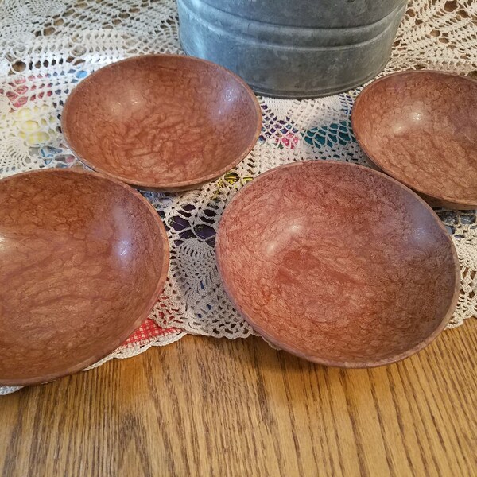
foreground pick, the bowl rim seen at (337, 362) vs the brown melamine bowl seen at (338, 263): the bowl rim
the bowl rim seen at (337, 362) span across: 13.1 centimeters
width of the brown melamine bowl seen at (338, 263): 15.4 centimeters
